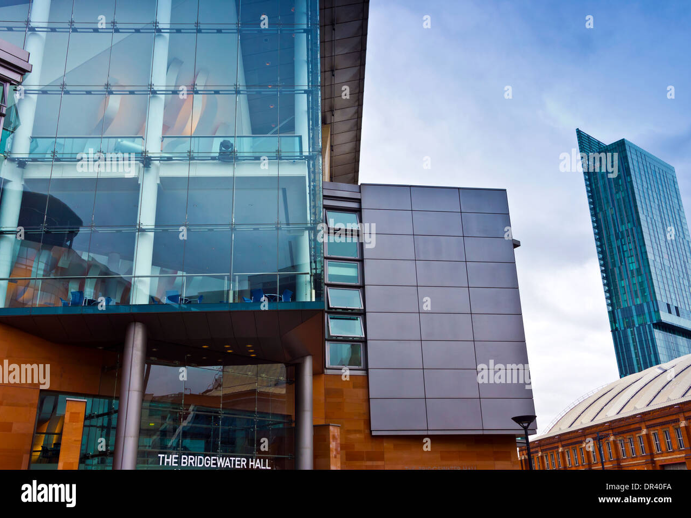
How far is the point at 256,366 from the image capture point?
27178 millimetres

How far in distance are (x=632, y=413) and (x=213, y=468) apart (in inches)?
2724

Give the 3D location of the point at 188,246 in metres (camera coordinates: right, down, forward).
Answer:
(-6.15, -0.48, 22.49)

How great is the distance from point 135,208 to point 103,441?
9.30 m

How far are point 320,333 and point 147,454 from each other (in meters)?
8.23

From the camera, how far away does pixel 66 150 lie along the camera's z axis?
2331 centimetres

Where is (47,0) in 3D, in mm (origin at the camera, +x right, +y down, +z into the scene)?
(-13087, -11340, 25159)

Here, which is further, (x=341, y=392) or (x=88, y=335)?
(x=341, y=392)

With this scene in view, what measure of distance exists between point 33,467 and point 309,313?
1138 cm

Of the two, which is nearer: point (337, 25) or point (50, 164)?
point (50, 164)

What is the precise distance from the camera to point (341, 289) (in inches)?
1270

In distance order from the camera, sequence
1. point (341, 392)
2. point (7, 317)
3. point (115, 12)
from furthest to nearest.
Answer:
point (341, 392) → point (115, 12) → point (7, 317)

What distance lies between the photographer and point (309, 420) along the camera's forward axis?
26878 mm

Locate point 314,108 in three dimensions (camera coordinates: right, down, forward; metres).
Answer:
(-1.41, -6.75, 25.70)

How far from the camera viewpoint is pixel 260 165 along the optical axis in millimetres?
23896

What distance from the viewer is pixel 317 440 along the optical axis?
27.7 metres

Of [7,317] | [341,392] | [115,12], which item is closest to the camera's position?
[7,317]

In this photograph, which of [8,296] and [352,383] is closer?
[8,296]

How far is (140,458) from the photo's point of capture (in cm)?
2186

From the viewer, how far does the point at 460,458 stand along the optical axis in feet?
97.5

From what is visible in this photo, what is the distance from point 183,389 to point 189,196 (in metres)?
8.18

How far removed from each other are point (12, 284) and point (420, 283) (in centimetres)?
2014

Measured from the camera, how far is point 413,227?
3387 centimetres
